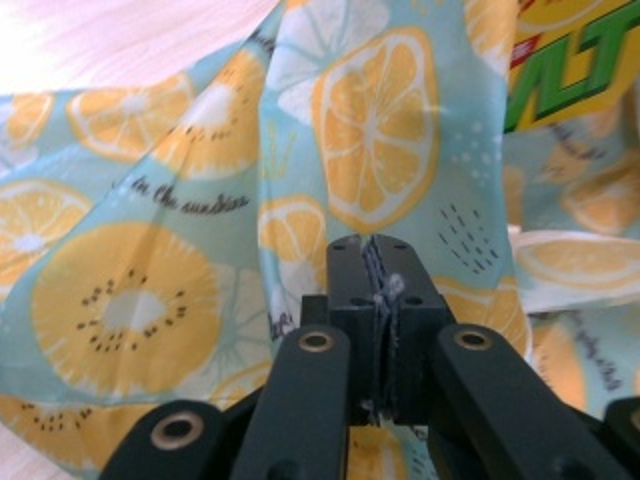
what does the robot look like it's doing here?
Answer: Possibly handling the fruit-print material
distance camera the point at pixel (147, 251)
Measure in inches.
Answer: Close to 5.4 inches.
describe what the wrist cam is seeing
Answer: A black gripper is over light blue fabric-like material printed with yellow fruit slices, with a yellow package with green lettering at the top right and a pale surface underneath.
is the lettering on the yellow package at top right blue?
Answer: No, the big lettering is green.
